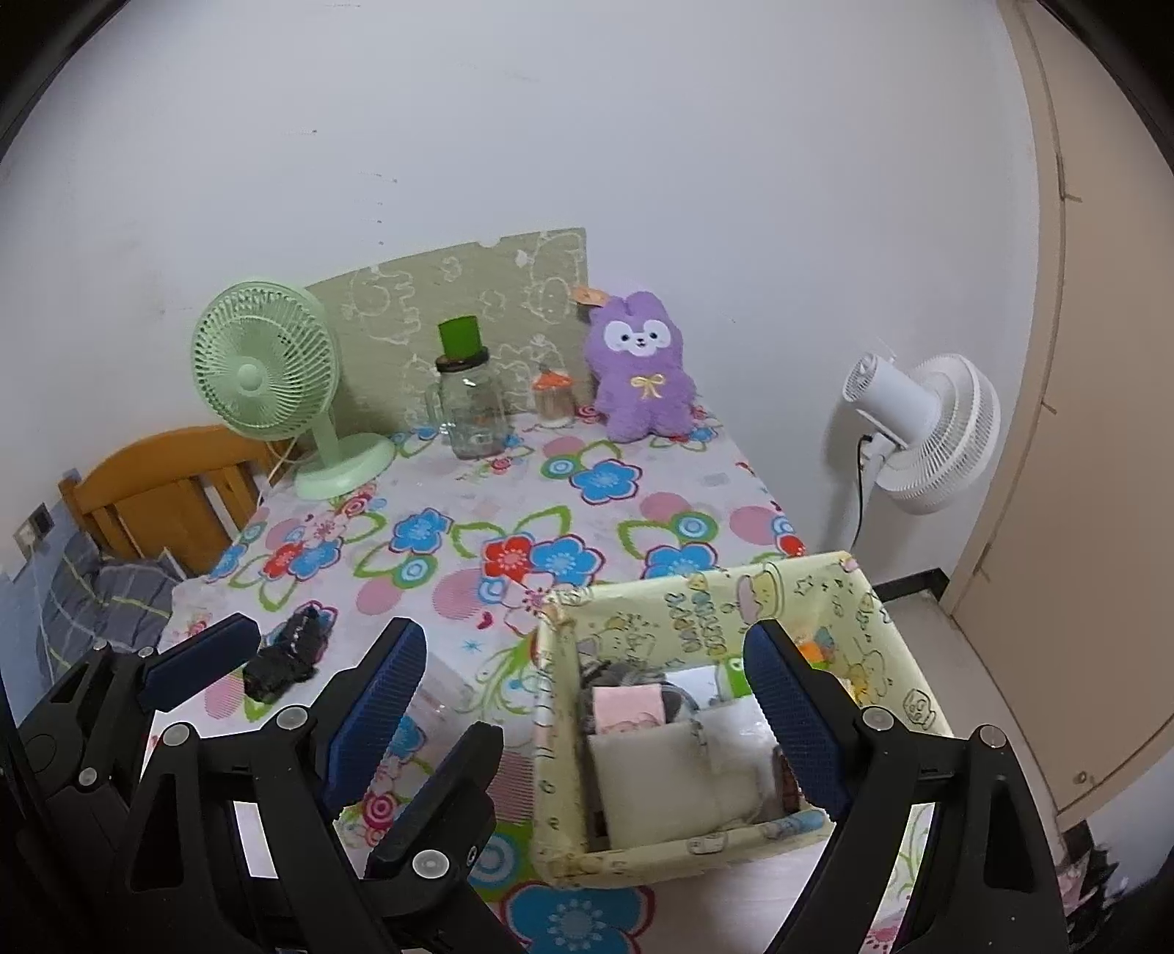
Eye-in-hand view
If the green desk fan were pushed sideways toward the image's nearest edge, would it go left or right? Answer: Left.
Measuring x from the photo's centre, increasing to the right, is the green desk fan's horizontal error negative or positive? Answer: Negative.
